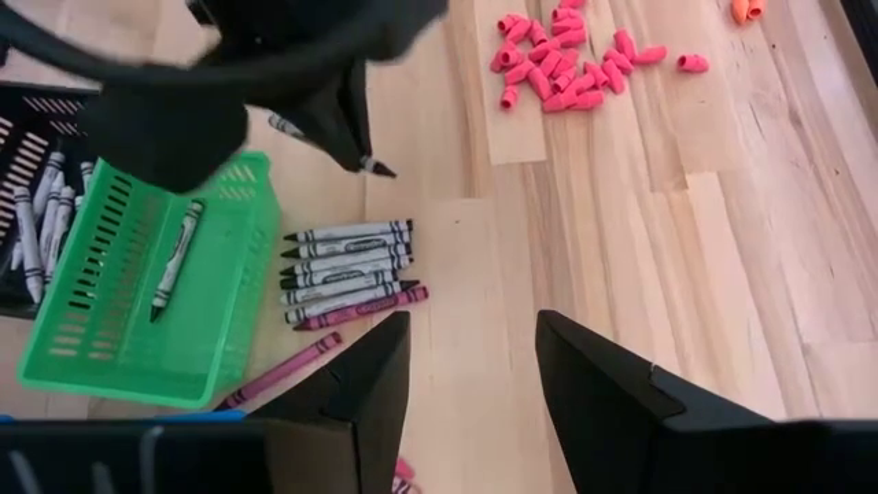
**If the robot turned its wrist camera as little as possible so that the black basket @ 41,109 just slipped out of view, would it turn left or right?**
Right

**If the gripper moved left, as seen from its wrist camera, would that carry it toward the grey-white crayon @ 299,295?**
Yes

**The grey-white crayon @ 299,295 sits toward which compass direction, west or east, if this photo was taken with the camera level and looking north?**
West

